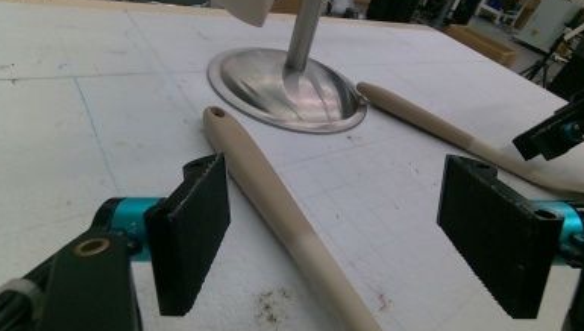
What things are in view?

Two beige handles, a round metal stand, black gripper jaws, a white table, a cardboard box

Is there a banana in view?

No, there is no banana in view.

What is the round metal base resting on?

The round metal base is resting on a white work surface.

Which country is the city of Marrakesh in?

Marrakesh is in Morocco.

What's the distance to the handle at <285, 222> from the camera position? (Unit: meters) Return JSON.

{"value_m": 0.164}

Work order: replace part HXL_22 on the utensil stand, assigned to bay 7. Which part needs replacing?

The part that needs replacing is HXL_22.

